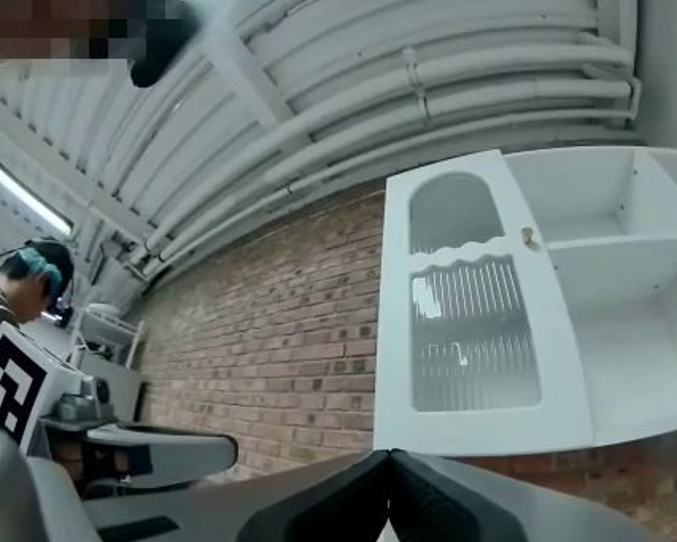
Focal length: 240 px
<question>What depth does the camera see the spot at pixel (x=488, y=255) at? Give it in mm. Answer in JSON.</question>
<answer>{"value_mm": 367}</answer>
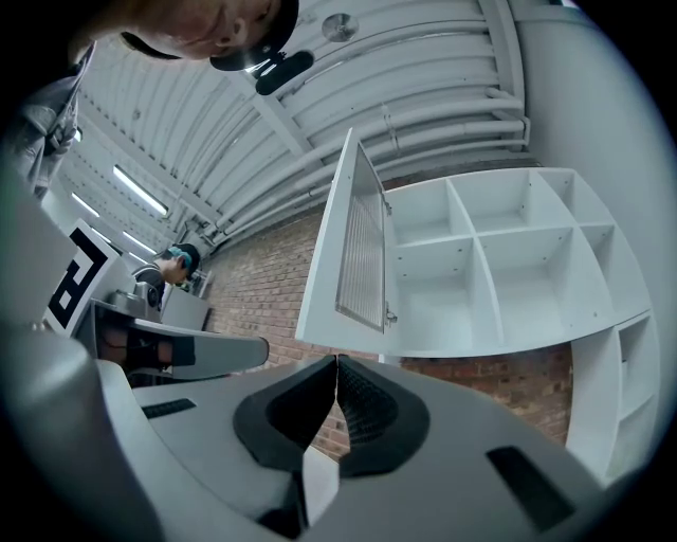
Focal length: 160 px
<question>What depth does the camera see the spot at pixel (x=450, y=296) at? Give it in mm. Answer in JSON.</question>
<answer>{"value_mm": 551}</answer>
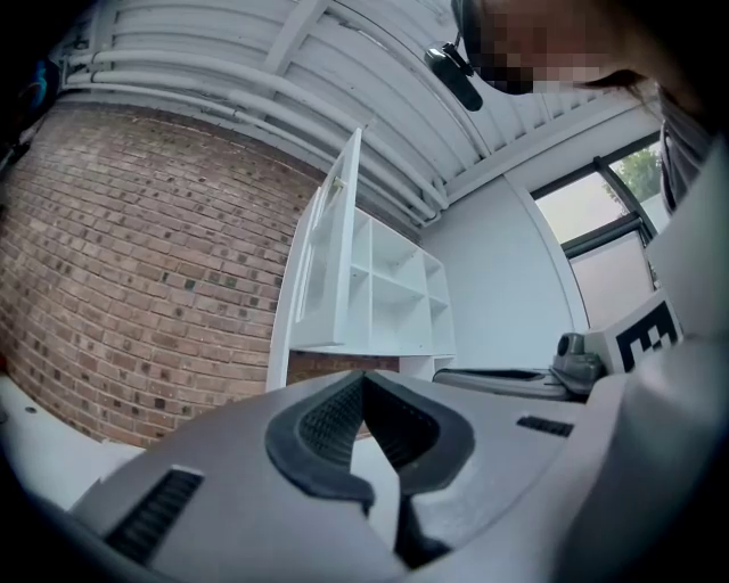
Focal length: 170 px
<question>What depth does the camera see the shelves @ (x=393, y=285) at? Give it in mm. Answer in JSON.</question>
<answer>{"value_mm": 826}</answer>
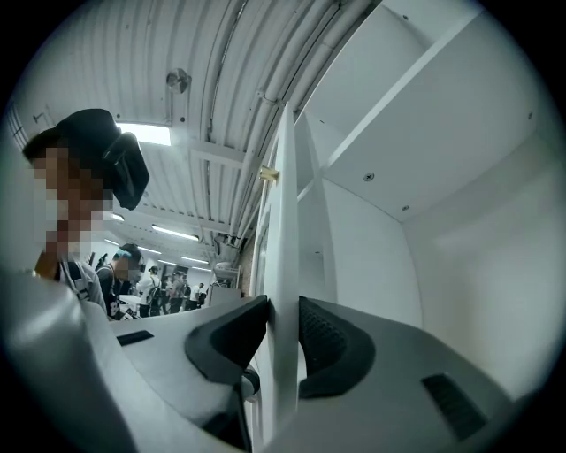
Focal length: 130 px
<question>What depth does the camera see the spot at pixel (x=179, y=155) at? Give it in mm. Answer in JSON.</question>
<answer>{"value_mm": 1391}</answer>
